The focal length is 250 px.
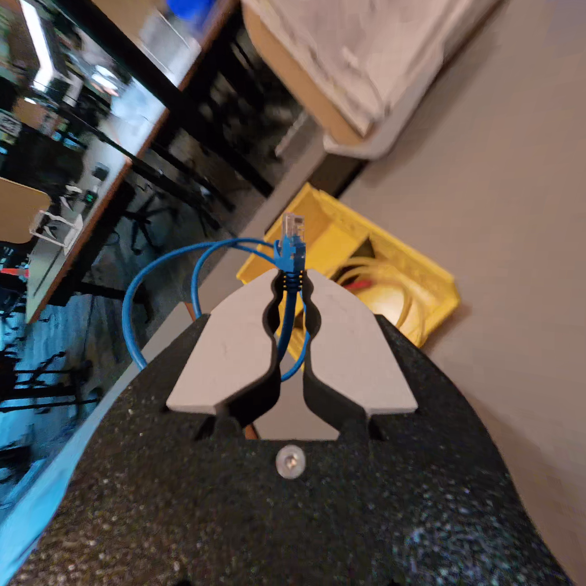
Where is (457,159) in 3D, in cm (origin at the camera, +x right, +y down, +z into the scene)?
(27.1, -21.9, 40.4)

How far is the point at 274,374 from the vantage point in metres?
0.073

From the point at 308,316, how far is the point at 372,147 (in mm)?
516

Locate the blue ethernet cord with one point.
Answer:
[287, 320]

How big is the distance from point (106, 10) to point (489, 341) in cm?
168.4

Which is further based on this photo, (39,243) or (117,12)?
(39,243)

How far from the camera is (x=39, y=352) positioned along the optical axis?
338.4 cm

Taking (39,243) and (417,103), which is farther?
(39,243)

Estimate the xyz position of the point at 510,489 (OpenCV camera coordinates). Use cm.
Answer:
(4.3, 3.9, 4.9)

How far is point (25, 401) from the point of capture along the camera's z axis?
9.845ft

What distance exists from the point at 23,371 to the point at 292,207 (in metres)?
3.252

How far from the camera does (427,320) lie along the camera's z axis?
0.329 meters

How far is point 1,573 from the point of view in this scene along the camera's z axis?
0.825 m

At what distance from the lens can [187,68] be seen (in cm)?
114.4

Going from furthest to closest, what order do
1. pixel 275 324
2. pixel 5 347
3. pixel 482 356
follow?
pixel 5 347
pixel 482 356
pixel 275 324

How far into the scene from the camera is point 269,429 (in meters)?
0.466

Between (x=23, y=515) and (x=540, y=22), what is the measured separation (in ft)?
6.009

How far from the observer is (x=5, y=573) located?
2.657 ft
